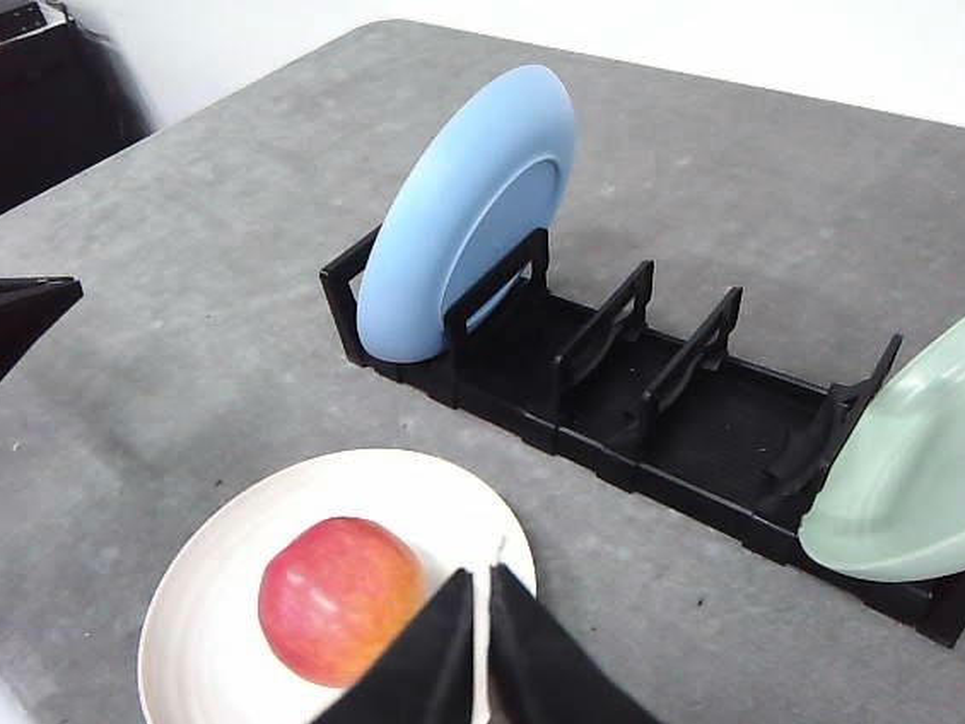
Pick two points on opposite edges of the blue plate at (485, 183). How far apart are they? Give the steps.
Physical size: about 18.3 cm
Opposite edges: (360, 336), (565, 93)
Size in pixels = sqrt((565 - 360)^2 + (336 - 93)^2) = 318 px
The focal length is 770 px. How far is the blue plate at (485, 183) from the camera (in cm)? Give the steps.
Depth = focal length * physical size / size in pixels = 770 * 18.3 / 318 = 44.3 cm
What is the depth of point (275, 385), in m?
0.555
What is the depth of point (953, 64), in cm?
64.7
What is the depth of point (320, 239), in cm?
68.2
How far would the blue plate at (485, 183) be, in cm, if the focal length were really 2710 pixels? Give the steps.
Depth = focal length * physical size / size in pixels = 2710 * 18.3 / 318 = 156.0 cm
